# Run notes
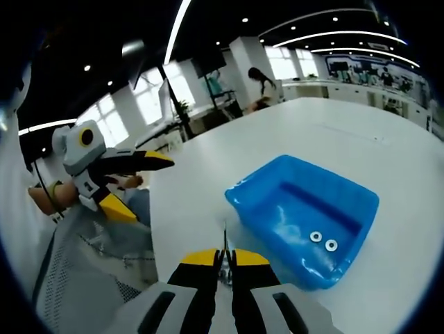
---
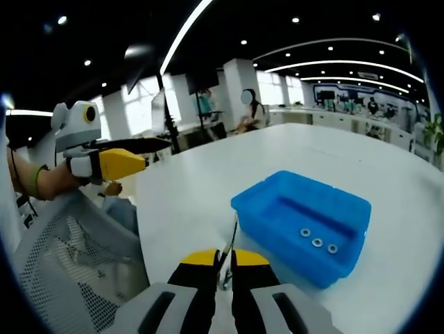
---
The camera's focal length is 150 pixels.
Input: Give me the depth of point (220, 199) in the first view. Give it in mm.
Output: Roughly 270 millimetres.
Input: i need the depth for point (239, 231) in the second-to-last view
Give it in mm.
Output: Roughly 199 millimetres.
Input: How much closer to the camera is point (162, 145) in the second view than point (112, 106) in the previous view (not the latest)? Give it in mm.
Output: 2632 millimetres.
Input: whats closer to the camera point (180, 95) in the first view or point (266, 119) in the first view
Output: Point (266, 119) in the first view.
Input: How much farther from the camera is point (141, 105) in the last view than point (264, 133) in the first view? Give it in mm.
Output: 2749 millimetres.
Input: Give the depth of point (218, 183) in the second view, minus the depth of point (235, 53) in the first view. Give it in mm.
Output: -2619 millimetres.
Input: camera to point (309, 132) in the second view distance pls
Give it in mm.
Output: Roughly 704 millimetres.
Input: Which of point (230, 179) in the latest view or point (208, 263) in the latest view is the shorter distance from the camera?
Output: Point (208, 263) in the latest view.
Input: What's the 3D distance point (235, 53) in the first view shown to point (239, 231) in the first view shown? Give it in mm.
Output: Roughly 4522 millimetres.
